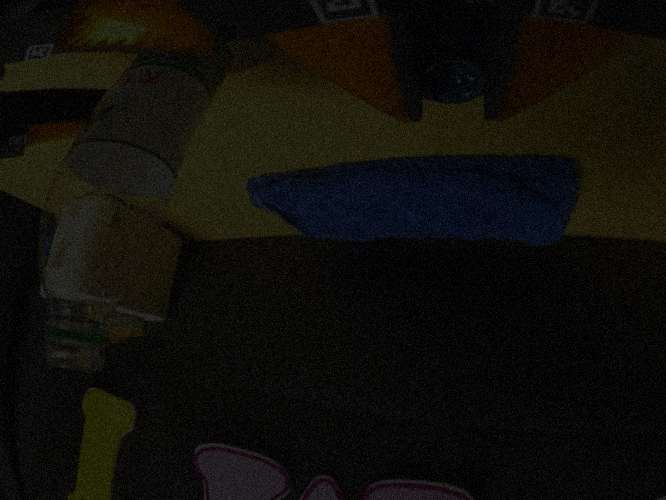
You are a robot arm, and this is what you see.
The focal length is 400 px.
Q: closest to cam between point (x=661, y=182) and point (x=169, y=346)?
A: Point (x=661, y=182)
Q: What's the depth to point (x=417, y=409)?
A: About 14.3 inches
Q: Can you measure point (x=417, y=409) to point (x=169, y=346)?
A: About 15.1 inches
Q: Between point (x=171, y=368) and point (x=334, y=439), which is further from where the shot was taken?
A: Point (x=171, y=368)
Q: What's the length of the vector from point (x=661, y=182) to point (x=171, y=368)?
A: About 26.1 inches
